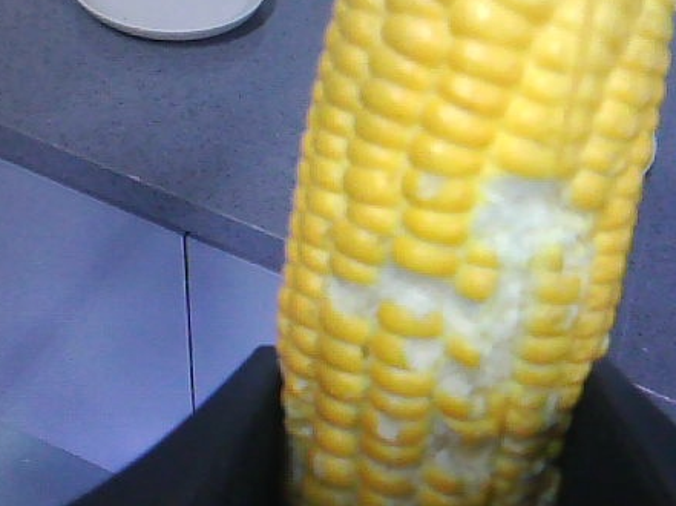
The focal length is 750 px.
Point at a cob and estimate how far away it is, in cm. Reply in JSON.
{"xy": [489, 85], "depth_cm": 8.3}
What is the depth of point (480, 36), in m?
0.081
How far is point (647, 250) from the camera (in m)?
0.660
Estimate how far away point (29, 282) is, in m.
0.796
